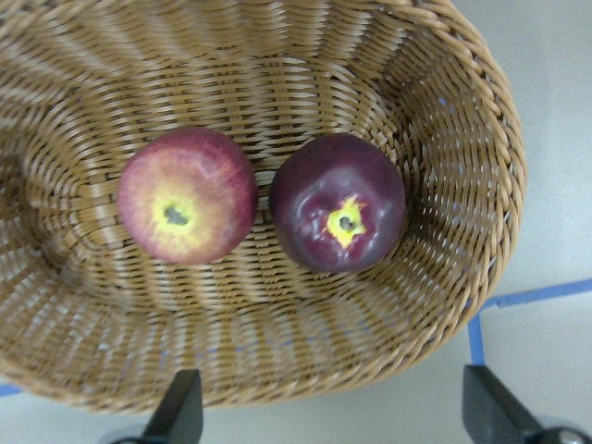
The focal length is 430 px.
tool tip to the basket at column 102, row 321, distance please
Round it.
About 20 cm.
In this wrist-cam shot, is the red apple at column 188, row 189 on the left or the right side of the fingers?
Hmm, left.
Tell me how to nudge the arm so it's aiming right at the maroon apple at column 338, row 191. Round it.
1 cm to the right and 7 cm up.
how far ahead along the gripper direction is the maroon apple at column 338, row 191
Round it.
5 cm ahead.
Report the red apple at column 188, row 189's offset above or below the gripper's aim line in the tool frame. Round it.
Moving 7 cm up aligns it.
